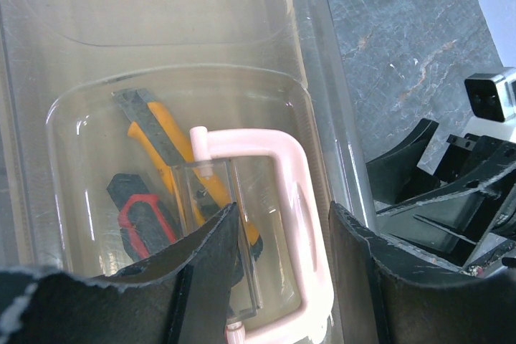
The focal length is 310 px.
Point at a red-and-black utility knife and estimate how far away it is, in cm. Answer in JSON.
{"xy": [150, 231], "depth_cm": 18.7}
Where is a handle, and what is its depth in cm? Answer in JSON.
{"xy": [237, 142], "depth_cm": 16.3}
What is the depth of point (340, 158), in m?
0.181
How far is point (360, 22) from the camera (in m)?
0.456
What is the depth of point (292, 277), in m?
0.168
